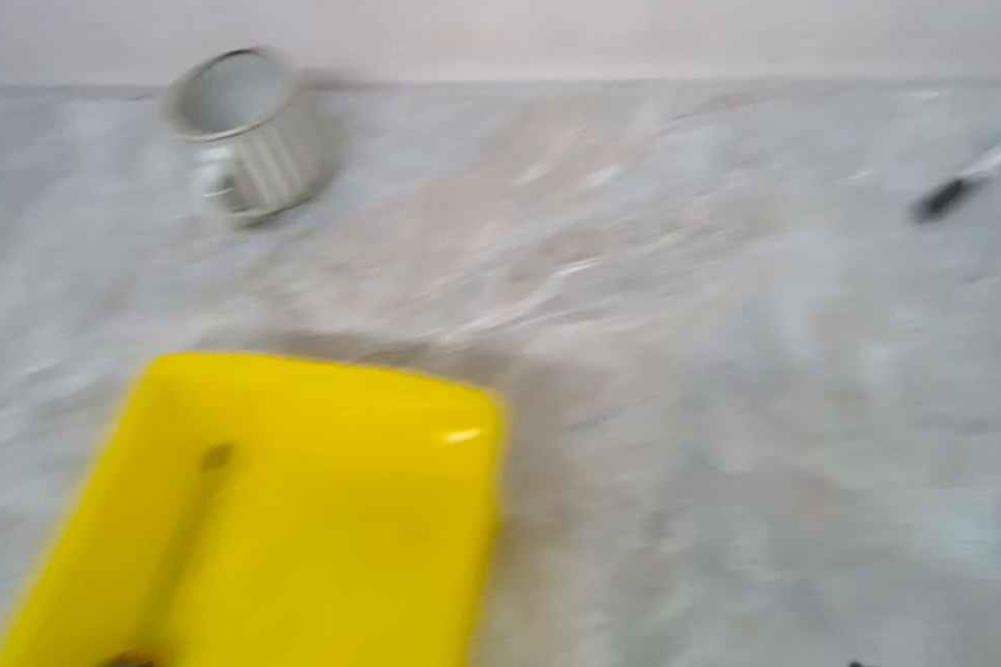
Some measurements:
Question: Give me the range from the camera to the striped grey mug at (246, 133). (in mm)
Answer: Approx. 429 mm

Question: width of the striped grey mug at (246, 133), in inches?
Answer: Approx. 3.1 in

